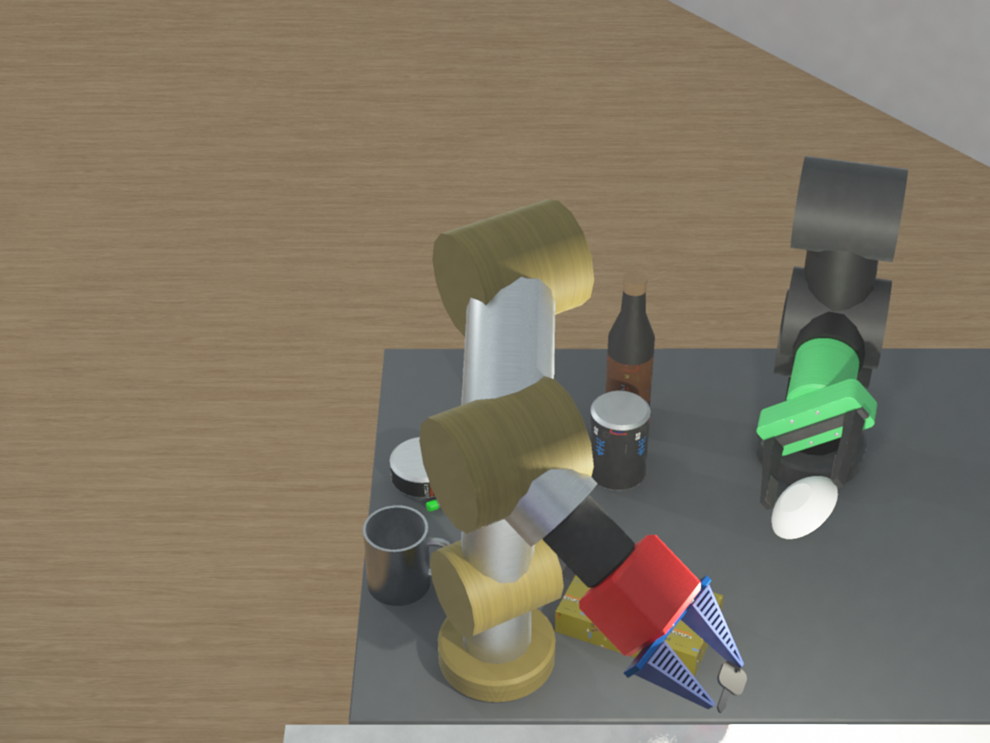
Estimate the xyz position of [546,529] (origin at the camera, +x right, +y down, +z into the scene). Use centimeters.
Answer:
(4.2, 12.8, 127.2)

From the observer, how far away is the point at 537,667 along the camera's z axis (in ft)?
5.68

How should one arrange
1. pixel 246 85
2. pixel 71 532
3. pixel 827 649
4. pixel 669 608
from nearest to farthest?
pixel 669 608 < pixel 827 649 < pixel 71 532 < pixel 246 85

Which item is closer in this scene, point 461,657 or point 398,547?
point 461,657

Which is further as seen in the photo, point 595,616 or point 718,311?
point 718,311

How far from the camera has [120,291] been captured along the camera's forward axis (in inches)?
152.36

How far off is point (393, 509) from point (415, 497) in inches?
5.40

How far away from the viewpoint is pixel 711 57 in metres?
4.79

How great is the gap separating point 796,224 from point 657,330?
1983 mm

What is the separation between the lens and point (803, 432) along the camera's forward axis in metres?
1.75

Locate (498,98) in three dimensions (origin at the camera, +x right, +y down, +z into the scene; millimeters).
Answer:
(11, -796, 4599)

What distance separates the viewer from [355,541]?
3.20 meters

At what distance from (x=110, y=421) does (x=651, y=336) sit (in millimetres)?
1828

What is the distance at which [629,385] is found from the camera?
6.671 feet

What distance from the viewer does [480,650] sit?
1728 mm

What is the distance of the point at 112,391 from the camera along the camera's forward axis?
11.722ft

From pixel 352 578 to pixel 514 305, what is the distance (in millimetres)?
1861
